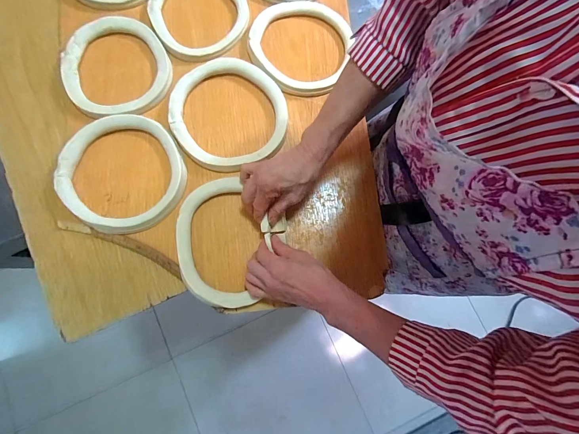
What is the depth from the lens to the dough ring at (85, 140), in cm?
45.6
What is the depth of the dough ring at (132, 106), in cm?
49.8
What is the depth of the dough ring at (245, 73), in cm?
48.6
